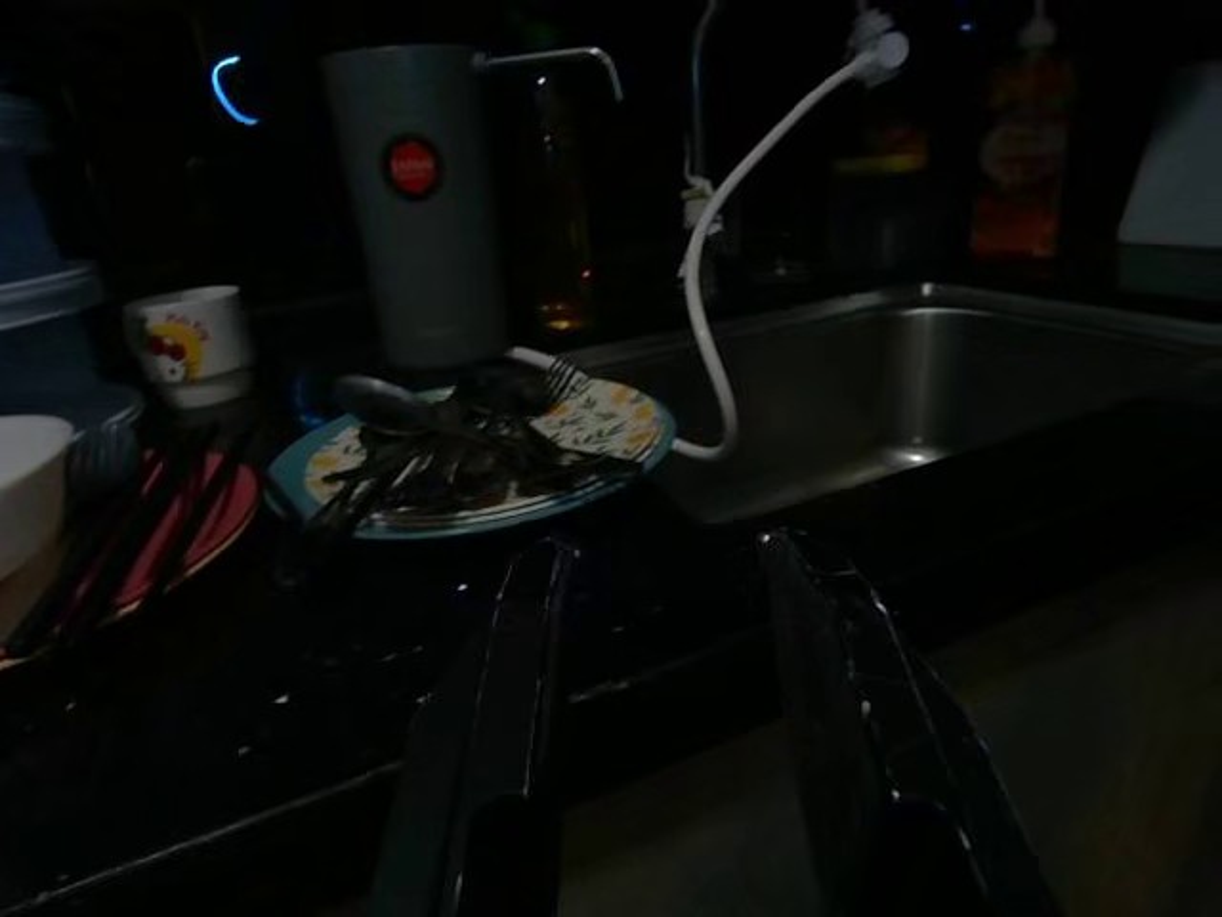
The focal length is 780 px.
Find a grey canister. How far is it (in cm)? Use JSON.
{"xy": [405, 104], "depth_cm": 54.7}
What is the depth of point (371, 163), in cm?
56.6
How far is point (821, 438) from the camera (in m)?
0.842
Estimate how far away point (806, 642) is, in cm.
8.9
